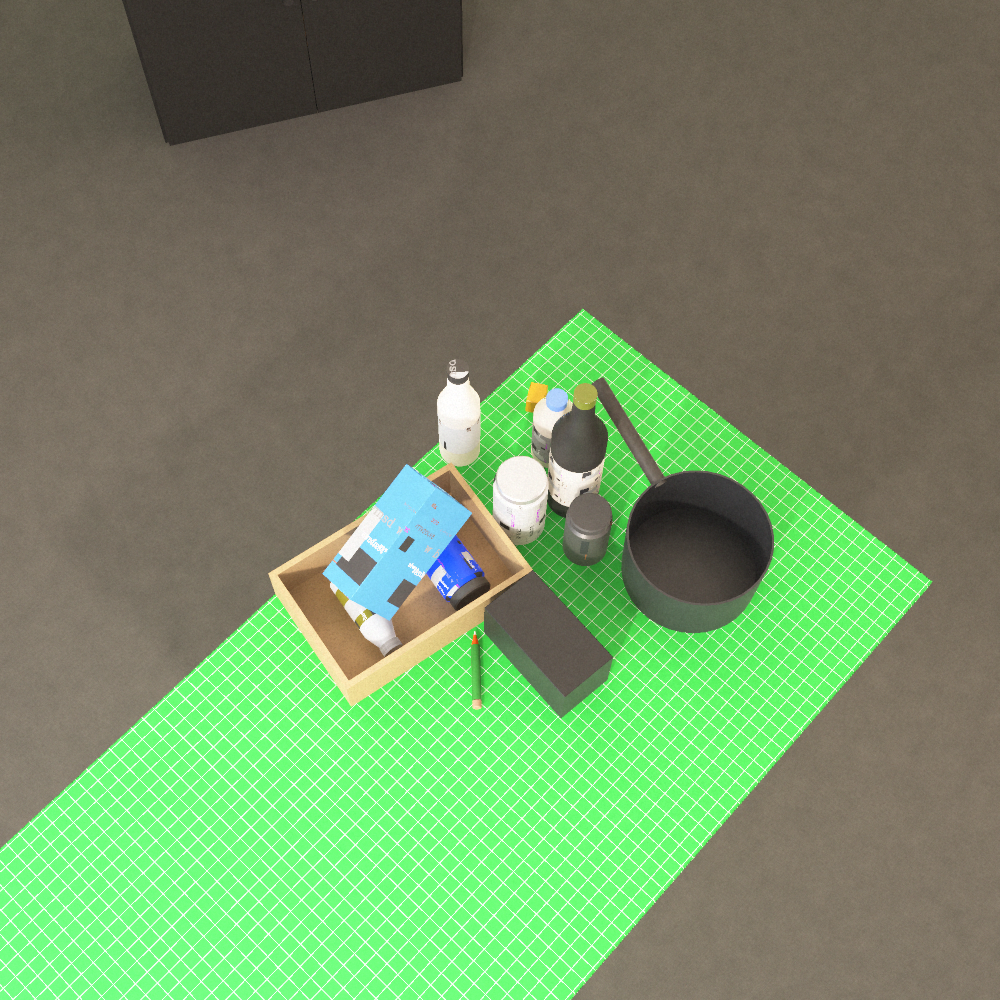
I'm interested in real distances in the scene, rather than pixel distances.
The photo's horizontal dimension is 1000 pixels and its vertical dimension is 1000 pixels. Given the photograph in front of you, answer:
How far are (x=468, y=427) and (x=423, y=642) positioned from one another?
12.20 inches

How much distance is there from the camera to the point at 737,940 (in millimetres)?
2721

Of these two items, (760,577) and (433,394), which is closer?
(760,577)

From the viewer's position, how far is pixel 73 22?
3666 millimetres

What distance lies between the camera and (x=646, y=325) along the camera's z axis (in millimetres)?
3301

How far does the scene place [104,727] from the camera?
2.882m

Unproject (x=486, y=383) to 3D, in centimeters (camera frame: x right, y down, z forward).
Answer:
(-3.0, -26.2, 323.1)

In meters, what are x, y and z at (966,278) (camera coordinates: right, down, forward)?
(1.093, -0.519, 3.367)

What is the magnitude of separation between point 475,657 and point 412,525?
0.227 meters

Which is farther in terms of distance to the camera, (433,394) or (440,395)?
(433,394)

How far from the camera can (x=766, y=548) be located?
1976 mm

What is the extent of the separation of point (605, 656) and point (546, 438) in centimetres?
33.4

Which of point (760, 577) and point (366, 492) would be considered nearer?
point (760, 577)

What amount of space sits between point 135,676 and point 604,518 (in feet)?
4.470

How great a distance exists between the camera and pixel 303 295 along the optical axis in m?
3.324

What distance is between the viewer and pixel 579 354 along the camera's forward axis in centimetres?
219.6

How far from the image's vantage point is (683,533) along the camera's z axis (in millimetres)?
2067

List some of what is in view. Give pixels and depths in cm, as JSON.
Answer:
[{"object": "bottle", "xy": [576, 451], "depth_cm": 190.0}, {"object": "block", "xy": [535, 395], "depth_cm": 212.7}]
